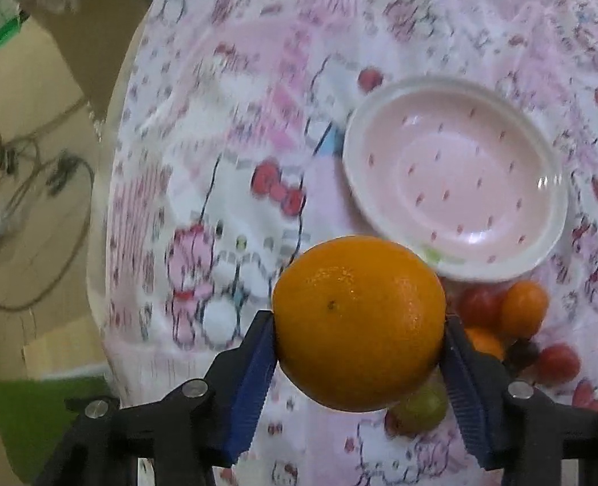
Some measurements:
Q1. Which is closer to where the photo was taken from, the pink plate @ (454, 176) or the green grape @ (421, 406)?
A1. the green grape

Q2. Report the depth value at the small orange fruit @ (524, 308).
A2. 20.0 cm

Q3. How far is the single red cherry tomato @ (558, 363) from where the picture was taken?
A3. 18.8 cm

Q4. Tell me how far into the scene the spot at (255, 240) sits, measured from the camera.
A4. 23.6 cm

